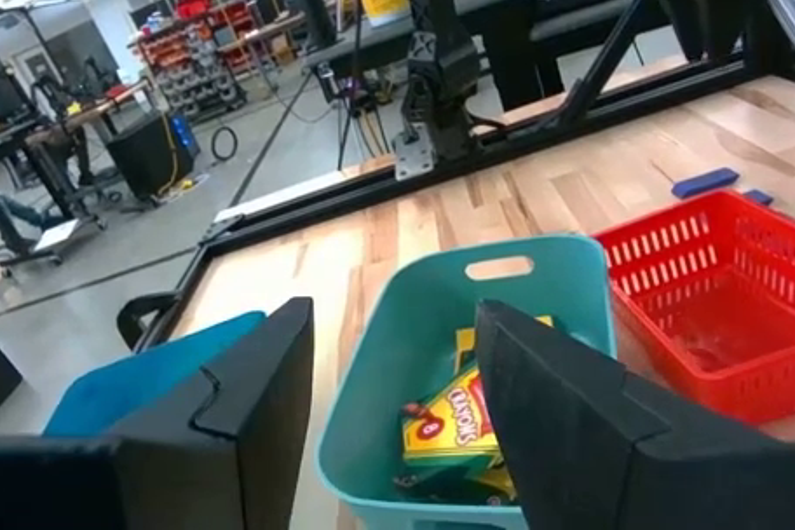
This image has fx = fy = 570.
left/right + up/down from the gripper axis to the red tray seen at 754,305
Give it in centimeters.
Right by 24.8 centimeters / down by 11.6 centimeters.
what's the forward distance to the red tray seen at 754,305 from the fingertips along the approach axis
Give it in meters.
0.217 meters.
